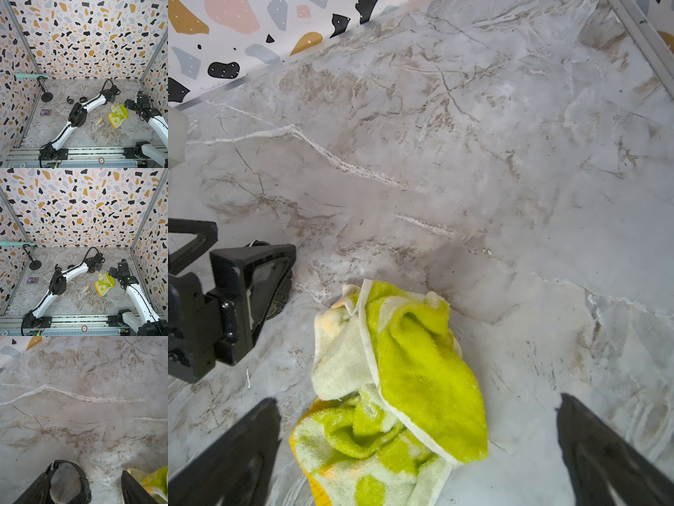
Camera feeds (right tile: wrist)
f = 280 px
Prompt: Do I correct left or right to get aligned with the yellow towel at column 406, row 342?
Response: left

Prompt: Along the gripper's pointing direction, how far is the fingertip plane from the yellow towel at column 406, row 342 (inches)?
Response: 3.6

